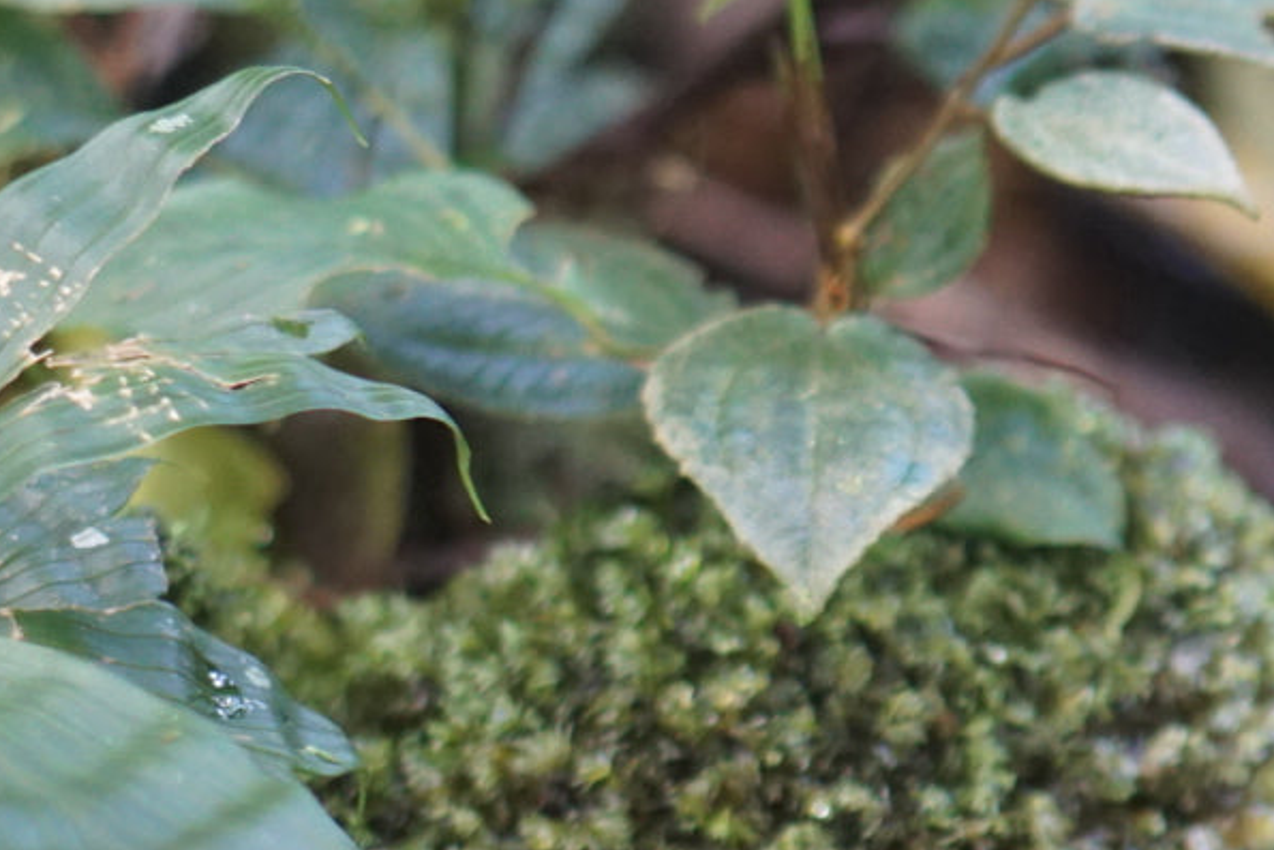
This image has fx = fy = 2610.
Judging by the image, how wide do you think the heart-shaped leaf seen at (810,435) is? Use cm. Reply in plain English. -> Maybe 3.6 centimeters.
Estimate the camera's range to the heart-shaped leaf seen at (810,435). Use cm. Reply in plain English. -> Its depth is about 29.4 centimeters.
